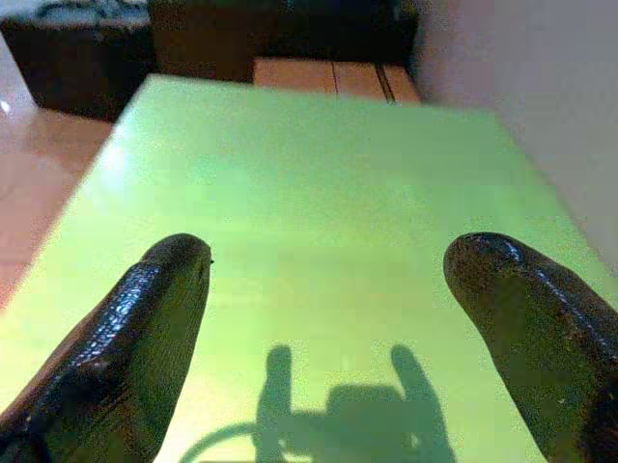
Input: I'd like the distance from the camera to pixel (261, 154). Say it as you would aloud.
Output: Three hundred ninety-nine millimetres.
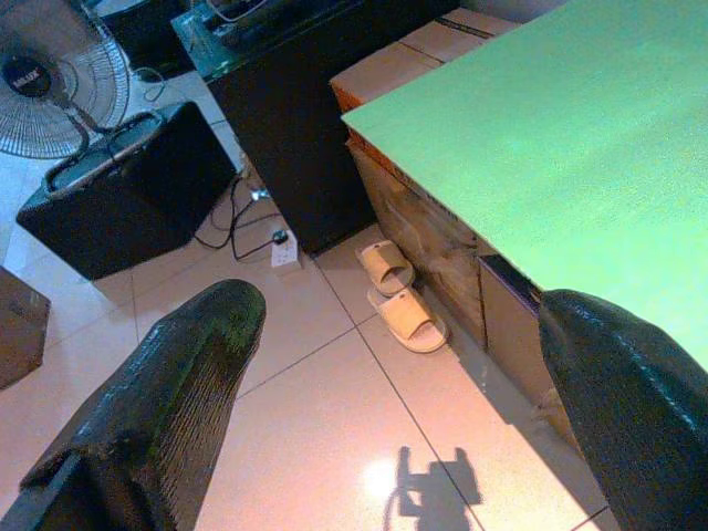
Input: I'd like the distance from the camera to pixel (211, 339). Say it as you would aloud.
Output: Seventy-eight millimetres.
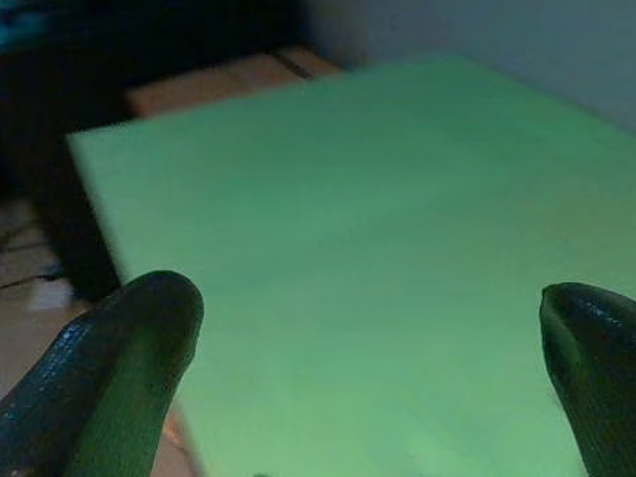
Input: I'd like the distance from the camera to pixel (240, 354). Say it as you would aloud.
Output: Three hundred twenty-eight millimetres.
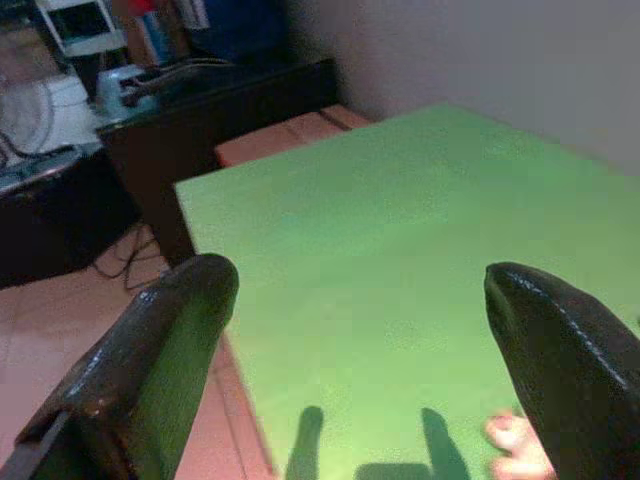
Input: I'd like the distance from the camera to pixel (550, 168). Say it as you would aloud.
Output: Four hundred eighty-seven millimetres.
